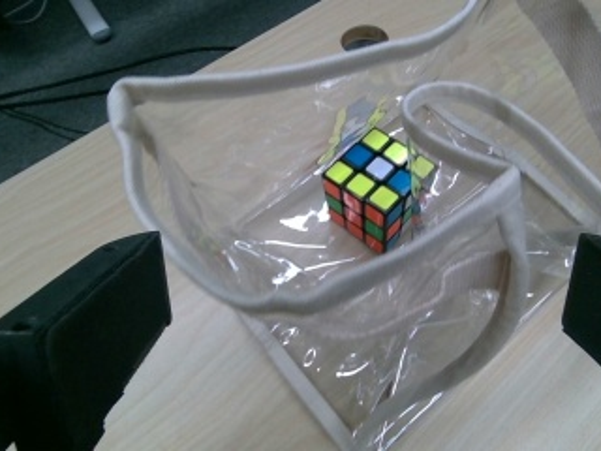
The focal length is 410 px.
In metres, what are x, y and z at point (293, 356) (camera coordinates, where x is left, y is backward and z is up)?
(0.004, -0.279, -0.089)

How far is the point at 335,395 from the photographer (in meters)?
0.26

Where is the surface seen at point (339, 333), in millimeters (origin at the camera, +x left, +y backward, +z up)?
(-27, -282, -75)

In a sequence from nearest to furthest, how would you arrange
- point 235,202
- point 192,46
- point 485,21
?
point 235,202 < point 485,21 < point 192,46

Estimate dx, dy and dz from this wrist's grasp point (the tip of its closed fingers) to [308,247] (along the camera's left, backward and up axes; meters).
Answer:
(0.011, -0.203, -0.009)

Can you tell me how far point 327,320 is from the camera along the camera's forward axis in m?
0.29

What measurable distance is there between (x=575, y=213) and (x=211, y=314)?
289 millimetres

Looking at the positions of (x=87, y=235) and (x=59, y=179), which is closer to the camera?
(x=87, y=235)

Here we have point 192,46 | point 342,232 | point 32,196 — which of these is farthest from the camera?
point 192,46

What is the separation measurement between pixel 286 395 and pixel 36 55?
5.560 ft

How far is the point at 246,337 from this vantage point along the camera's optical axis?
0.29 metres

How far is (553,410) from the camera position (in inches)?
9.64

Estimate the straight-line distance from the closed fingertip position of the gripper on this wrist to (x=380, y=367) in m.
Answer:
0.18

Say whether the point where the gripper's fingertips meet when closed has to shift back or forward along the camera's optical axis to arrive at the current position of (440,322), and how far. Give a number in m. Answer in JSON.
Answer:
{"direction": "forward", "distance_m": 0.165}

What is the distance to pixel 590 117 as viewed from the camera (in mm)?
208

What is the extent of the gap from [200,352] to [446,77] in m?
0.33

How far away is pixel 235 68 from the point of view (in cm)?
42.5

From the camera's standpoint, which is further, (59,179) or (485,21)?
(485,21)

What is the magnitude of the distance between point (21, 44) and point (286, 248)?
5.625 ft

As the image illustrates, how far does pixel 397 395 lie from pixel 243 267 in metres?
0.14

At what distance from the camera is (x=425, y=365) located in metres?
0.27

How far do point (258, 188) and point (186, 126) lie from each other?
3.93 inches

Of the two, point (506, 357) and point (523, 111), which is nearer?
point (506, 357)

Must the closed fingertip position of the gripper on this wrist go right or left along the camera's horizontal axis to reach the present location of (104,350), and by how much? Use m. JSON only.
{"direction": "left", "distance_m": 0.050}

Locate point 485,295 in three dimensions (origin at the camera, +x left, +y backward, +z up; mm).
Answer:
(-131, -280, -50)

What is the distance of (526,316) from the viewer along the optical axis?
273mm

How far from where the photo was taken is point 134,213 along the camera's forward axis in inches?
13.86
